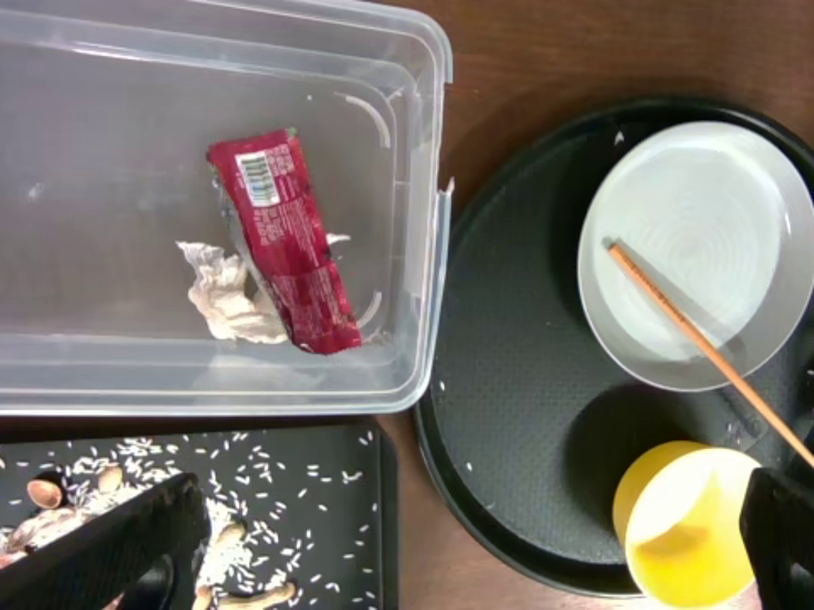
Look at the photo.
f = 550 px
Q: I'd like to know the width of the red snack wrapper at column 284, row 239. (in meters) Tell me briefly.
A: About 0.045 m.
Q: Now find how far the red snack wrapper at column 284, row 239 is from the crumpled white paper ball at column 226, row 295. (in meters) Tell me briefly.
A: Somewhere around 0.047 m.
